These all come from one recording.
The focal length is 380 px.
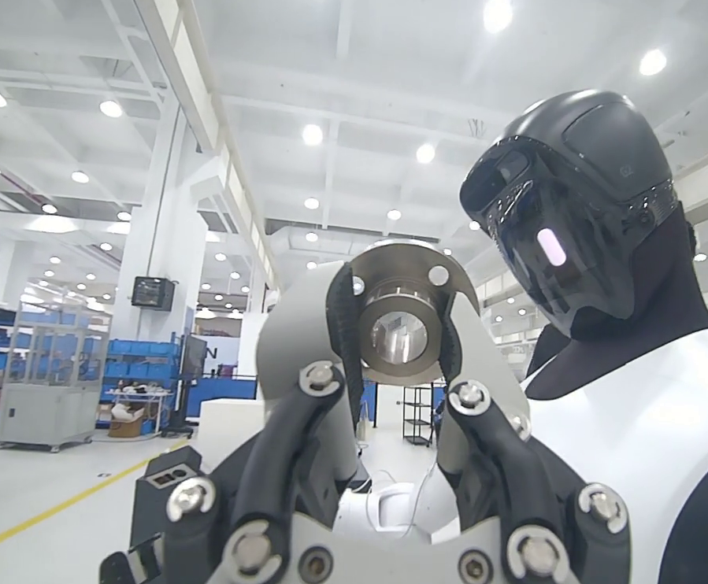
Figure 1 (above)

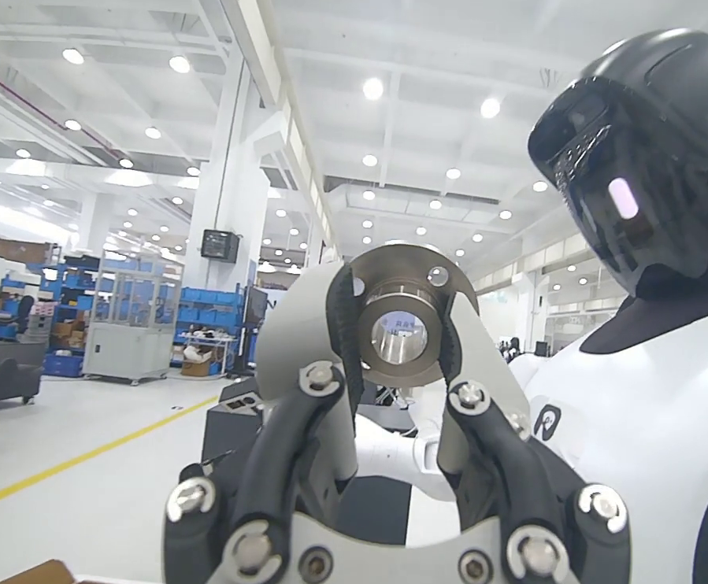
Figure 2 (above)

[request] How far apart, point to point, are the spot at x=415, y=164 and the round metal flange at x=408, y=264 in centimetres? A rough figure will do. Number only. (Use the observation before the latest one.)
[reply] 622
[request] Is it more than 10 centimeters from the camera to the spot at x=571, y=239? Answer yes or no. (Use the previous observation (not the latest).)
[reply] Yes
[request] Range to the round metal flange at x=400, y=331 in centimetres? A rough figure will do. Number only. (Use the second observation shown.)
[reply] 14
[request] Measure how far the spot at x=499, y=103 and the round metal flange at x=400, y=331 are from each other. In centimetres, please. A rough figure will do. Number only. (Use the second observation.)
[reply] 567
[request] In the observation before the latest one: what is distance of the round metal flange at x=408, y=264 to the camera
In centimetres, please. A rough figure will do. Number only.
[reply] 13
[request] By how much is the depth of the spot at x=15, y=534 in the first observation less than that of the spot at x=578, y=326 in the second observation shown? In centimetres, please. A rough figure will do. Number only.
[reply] 465
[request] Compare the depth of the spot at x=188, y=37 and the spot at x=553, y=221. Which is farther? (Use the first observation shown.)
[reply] spot at x=188, y=37
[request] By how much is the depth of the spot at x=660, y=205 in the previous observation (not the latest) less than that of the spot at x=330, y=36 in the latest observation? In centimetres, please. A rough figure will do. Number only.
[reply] 422
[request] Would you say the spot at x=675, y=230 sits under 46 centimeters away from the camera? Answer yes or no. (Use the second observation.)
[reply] Yes
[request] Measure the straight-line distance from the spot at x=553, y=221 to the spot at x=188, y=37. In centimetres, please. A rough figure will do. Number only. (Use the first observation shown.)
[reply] 521
